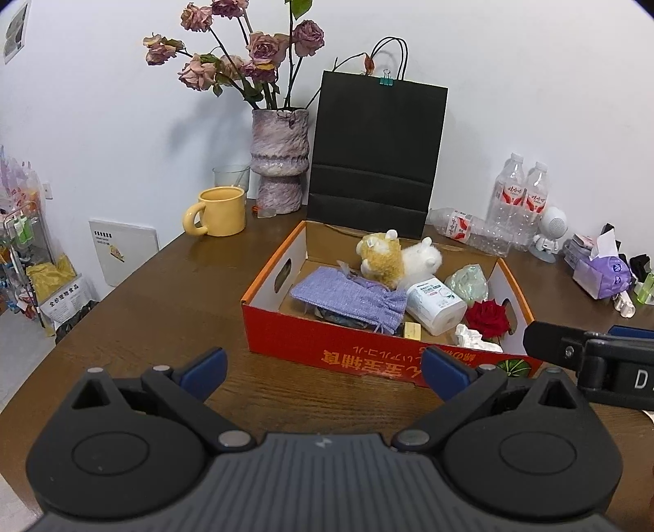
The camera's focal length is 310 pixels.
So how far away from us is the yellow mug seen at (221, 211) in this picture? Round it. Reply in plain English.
The depth is 55 centimeters.
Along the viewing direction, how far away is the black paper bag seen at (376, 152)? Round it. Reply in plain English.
Roughly 57 centimeters.
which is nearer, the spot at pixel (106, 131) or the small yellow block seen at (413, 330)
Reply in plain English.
The small yellow block seen at (413, 330) is closest.
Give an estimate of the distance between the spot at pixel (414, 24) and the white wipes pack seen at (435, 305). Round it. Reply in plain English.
~61 centimeters
